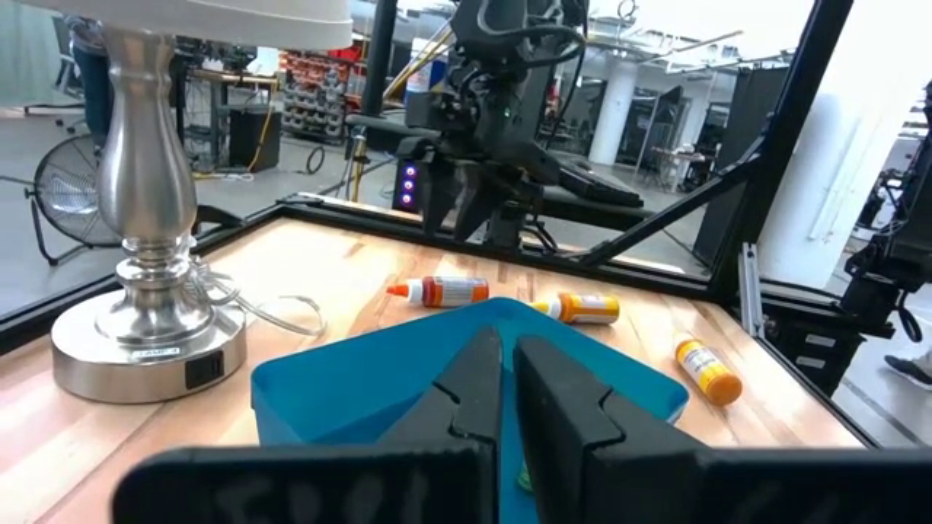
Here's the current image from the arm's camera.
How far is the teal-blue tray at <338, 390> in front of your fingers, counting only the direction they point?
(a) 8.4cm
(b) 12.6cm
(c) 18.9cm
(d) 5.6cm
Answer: (c) 18.9cm
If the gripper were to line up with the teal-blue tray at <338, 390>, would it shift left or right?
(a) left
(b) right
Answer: (a) left
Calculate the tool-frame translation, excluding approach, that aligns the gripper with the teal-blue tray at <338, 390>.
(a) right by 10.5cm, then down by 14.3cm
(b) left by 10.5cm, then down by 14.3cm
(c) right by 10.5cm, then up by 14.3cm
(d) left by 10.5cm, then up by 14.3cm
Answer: (b) left by 10.5cm, then down by 14.3cm
